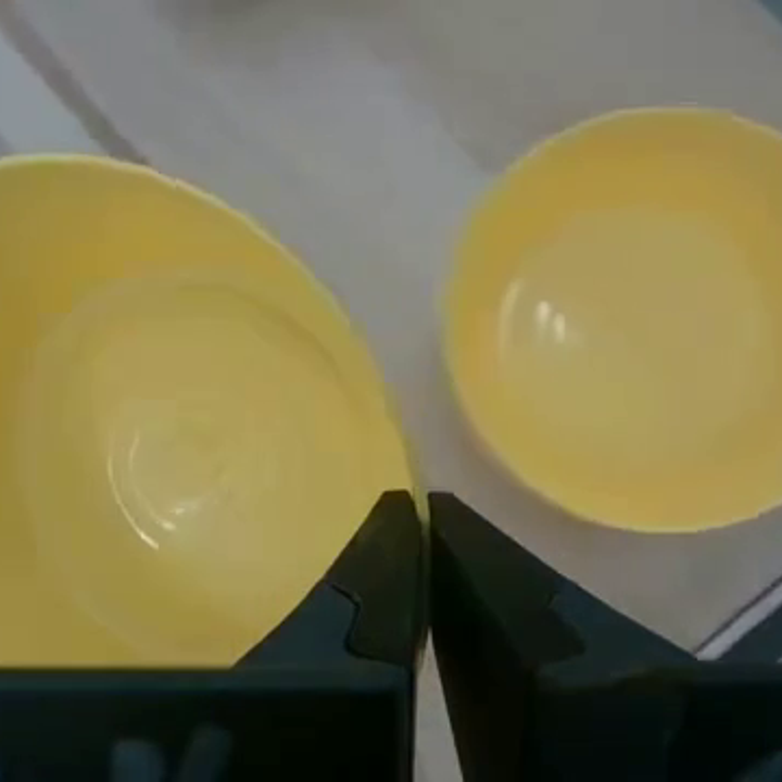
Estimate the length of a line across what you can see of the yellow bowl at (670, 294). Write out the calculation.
Real size ≈ 11.8 cm
Edges: (670, 109), (670, 531)
Size in the image = 531 - 109 = 422 px
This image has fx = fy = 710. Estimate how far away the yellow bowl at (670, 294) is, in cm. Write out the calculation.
Distance from the camera = focal length · real size / size in the image = 710 · 11.8 / 422 = 19.9 cm
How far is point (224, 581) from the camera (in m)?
0.157
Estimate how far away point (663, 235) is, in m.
0.221
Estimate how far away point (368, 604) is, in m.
0.069
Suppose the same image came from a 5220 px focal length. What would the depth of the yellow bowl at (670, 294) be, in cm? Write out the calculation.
Distance from the camera = focal length · real size / size in the image = 5220 · 11.8 / 422 = 146.0 cm
